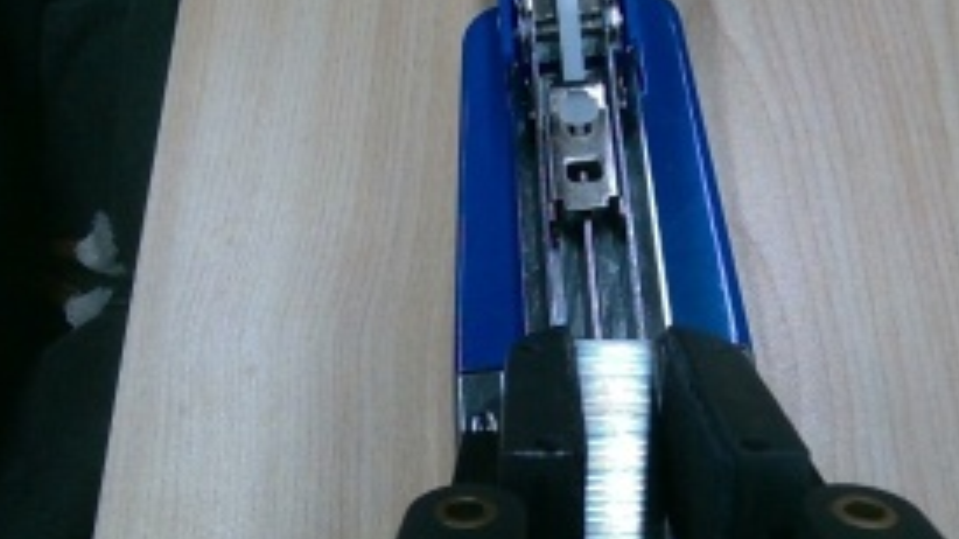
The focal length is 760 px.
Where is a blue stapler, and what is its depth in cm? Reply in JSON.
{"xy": [596, 257], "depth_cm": 13.3}
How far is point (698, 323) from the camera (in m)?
0.143
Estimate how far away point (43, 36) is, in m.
0.284
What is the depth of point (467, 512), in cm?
7.2
